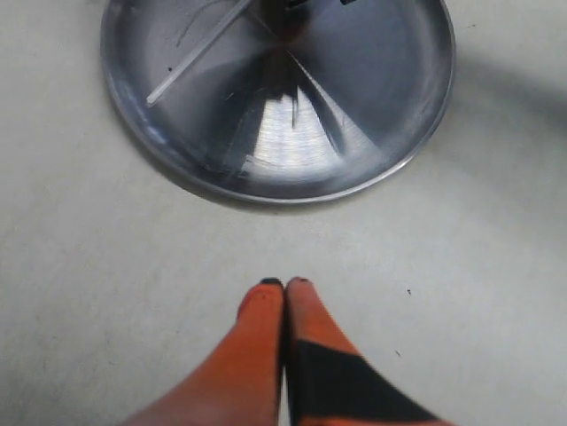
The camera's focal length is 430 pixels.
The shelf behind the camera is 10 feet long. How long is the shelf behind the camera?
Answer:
10 feet
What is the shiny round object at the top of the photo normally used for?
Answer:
It is normally used for holding or serving food.
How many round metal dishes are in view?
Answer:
One
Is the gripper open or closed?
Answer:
The gripper is closed, with its fingertips almost touching.
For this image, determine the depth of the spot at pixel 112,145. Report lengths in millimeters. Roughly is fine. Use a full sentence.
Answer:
The distance between the lens and the spot at pixel 112,145 is 303 mm.
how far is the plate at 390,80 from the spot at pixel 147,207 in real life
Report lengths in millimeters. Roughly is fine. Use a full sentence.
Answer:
Measured in 3D, the distance from the spot at pixel 147,207 to the plate at 390,80 is 200 mm.
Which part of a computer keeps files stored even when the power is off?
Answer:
The storage drive
